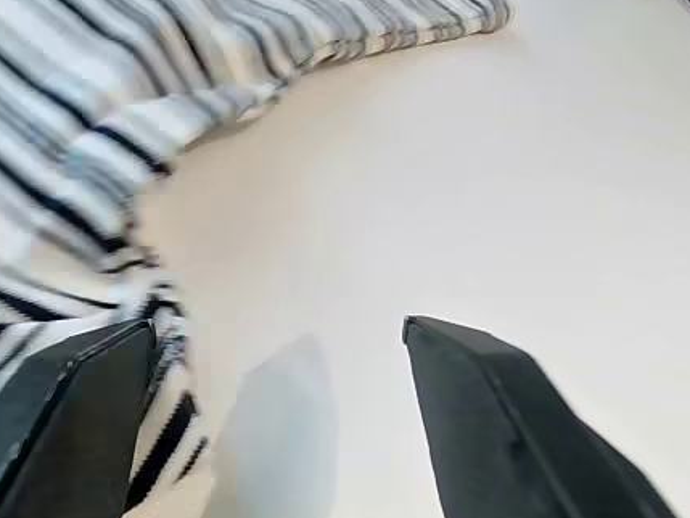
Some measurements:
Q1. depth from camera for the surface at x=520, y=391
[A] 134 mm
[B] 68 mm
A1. B

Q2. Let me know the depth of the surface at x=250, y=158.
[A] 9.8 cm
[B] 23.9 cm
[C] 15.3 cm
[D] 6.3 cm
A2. C

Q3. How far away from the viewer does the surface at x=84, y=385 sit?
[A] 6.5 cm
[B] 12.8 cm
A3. A

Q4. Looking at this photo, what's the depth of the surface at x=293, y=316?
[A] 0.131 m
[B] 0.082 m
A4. A

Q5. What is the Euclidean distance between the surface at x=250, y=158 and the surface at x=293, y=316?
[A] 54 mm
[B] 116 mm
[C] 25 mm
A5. A

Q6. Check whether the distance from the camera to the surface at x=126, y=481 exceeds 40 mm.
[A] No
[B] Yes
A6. B

